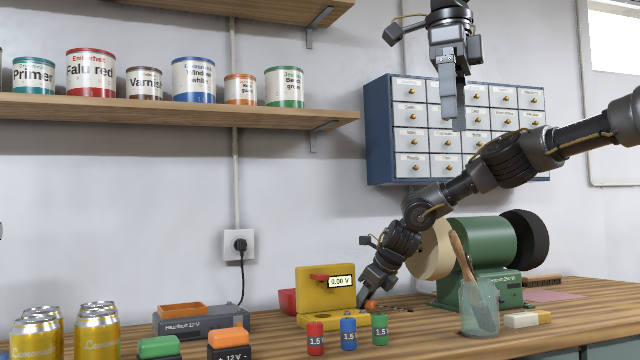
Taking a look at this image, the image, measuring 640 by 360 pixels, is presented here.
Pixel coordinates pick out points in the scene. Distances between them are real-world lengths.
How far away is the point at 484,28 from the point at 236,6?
0.945 meters

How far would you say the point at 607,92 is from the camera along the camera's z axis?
2.075 meters

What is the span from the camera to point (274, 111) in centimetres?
127.8

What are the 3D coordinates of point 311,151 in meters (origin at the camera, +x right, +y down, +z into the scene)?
(-0.025, -0.086, 1.520)

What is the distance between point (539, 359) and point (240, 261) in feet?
2.570

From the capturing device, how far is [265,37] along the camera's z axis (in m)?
1.498

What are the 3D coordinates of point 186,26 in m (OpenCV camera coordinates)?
(-0.371, -0.426, 1.407)

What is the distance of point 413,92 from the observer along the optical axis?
1.480m

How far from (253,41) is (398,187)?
0.641 metres

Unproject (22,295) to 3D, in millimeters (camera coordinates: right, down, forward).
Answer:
(-705, 274, 1201)

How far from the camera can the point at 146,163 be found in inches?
52.61

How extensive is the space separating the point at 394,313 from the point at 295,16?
0.876 m

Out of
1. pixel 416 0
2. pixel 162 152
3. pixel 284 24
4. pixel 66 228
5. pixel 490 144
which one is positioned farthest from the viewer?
pixel 416 0

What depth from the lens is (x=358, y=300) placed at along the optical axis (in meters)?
1.261

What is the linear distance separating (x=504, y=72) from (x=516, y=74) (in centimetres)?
5.8

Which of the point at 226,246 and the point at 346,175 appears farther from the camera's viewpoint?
the point at 346,175

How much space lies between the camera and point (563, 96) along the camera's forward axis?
1.972 meters

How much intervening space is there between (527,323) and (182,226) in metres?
0.880

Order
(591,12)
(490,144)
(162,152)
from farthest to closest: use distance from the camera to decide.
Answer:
1. (591,12)
2. (162,152)
3. (490,144)

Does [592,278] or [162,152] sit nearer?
[162,152]

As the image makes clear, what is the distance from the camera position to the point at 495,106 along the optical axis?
63.93 inches

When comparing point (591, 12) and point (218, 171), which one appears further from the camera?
point (591, 12)

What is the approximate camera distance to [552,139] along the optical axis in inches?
39.55
